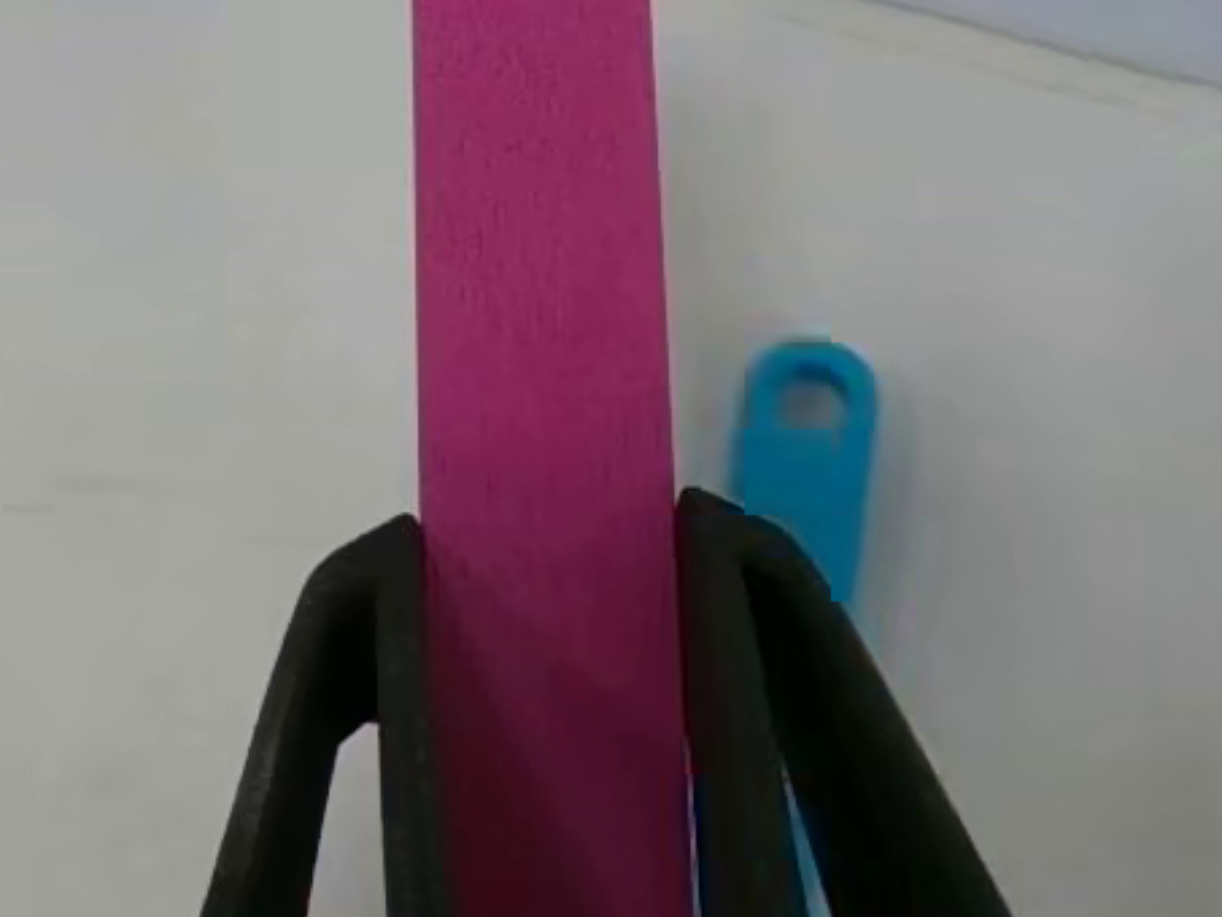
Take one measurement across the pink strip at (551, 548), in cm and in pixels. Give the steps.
Physical span ≈ 1.8 cm
Endpoints: (423, 554), (676, 543)
Span in the image = √((676 − 423)² + (554 − 543)²) = 253 px
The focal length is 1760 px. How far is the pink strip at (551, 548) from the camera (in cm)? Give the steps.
Distance from the camera = focal length × physical span ÷ span in the image = 1760 × 1.8 ÷ 253 = 12.5 cm
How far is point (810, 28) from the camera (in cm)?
24.9
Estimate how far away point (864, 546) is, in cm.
22.7
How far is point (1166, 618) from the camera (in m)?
0.220
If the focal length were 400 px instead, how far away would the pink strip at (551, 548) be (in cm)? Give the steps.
Distance from the camera = focal length × physical span ÷ span in the image = 400 × 1.8 ÷ 253 = 2.8 cm
